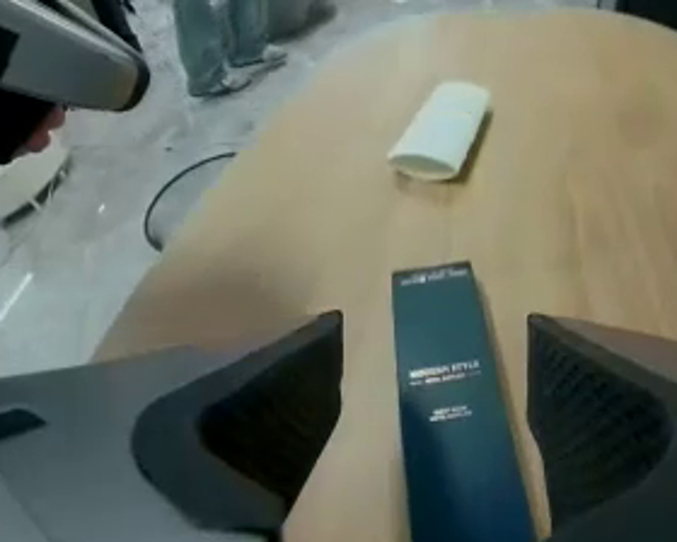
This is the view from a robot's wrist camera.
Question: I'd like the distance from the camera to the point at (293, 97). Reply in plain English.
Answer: The estimated depth of the point at (293, 97) from the camera is 37 cm.

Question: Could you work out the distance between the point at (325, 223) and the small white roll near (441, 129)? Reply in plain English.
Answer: The point at (325, 223) and the small white roll near (441, 129) sit about 11 cm from each other.

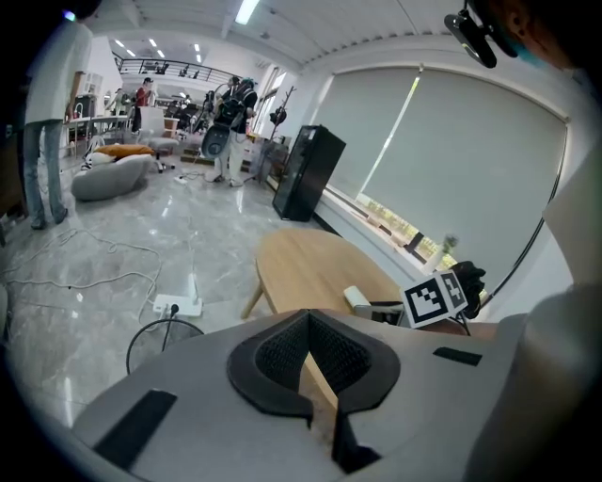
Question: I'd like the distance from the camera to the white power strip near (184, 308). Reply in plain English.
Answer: The estimated depth of the white power strip near (184, 308) from the camera is 46 cm.

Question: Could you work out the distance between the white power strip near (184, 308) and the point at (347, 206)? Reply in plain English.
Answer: The white power strip near (184, 308) and the point at (347, 206) sit about 177 cm from each other.

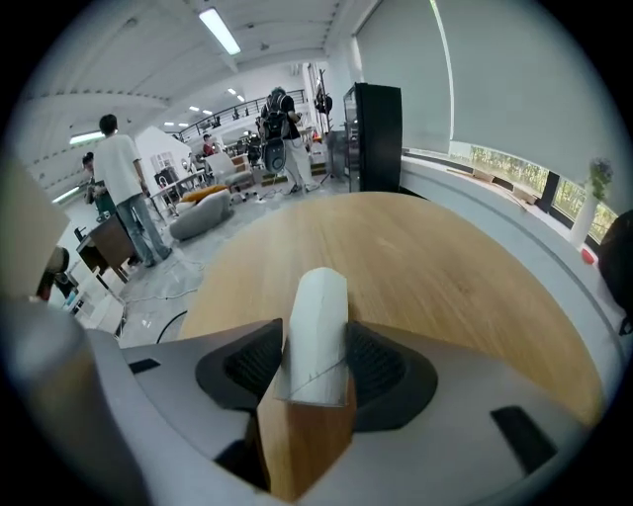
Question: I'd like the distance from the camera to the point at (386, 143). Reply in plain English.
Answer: The estimated depth of the point at (386, 143) from the camera is 101 cm.

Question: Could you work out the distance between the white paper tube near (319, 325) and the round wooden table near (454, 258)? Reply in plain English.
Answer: The white paper tube near (319, 325) and the round wooden table near (454, 258) sit about 20 cm from each other.

